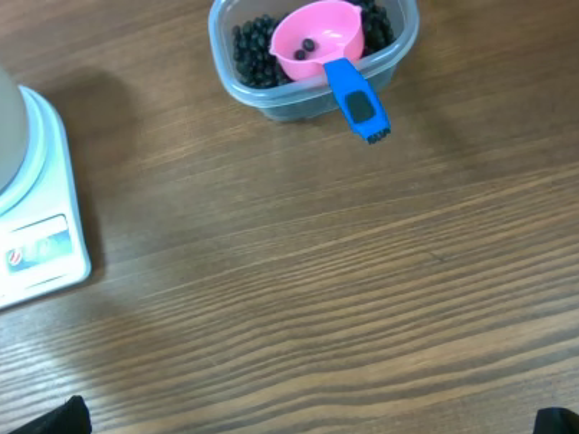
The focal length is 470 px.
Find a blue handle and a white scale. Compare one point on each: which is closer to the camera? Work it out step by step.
Blue handle: at (358, 101), depth ~ 31.9 cm
White scale: at (3, 252), depth ~ 41.7 cm
Comparison: 31.9 < 41.7
Closer: blue handle
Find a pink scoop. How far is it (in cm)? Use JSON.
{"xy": [326, 22], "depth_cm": 39.1}
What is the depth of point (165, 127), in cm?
44.4
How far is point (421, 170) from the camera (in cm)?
39.9
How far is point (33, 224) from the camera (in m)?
0.416
